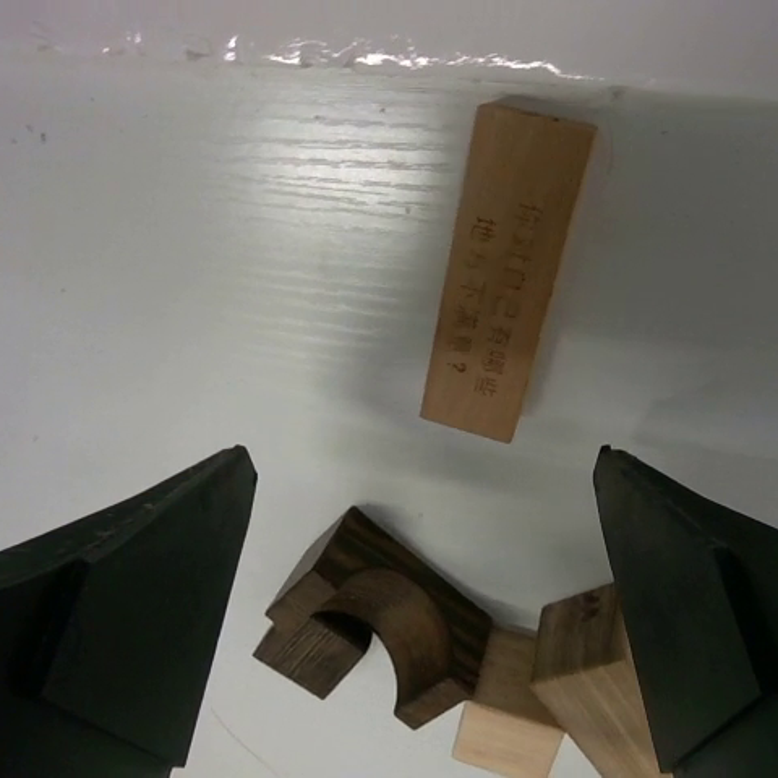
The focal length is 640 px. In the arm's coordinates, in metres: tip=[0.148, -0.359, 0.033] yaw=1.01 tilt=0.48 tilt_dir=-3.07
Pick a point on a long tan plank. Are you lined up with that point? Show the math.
Long tan plank: pixel (529, 158)
Going straight down, the gripper lands at: (439, 437)
Error right in the picture: about 0.019 m
Error up in the picture: about 0.067 m
Picture right, in the arm's axes = (cos(yaw), sin(yaw)) = (cos(1.01), sin(1.01)) = (0.532, 0.847)
Picture up, in the arm's axes = (-sin(yaw), cos(yaw)) = (-0.847, 0.532)
Move = error right * picture right + error up * picture up = 0.019 * (0.532, 0.847) + 0.067 * (-0.847, 0.532) = (-0.047, 0.052) m
Target = tip + move = (0.148, -0.359) + (-0.047, 0.052) = (0.101, -0.307) m
Distance to move = sqrt((-0.047)^2 + 0.052^2) = 0.070 m
Lined up (within 0.02 m)? 0.070 >= 0.02, so no
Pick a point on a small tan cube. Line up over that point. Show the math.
Small tan cube: pixel (511, 736)
Going straight down, the gripper lands at: (439, 437)
Error right in the picture: about 0.026 m
Error up in the picture: about -0.088 m
Picture right, in the arm's axes = (cos(yaw), sin(yaw)) = (cos(1.01), sin(1.01)) = (0.532, 0.847)
Picture up, in the arm's axes = (-sin(yaw), cos(yaw)) = (-0.847, 0.532)
Move = error right * picture right + error up * picture up = 0.026 * (0.532, 0.847) + (-0.088) * (-0.847, 0.532) = (0.088, -0.025) m
Target = tip + move = (0.148, -0.359) + (0.088, -0.025) = (0.236, -0.384) m
Distance to move = sqrt(0.088^2 + (-0.025)^2) = 0.091 m
Already lined up (within 0.02 m)? 0.091 >= 0.02, so no
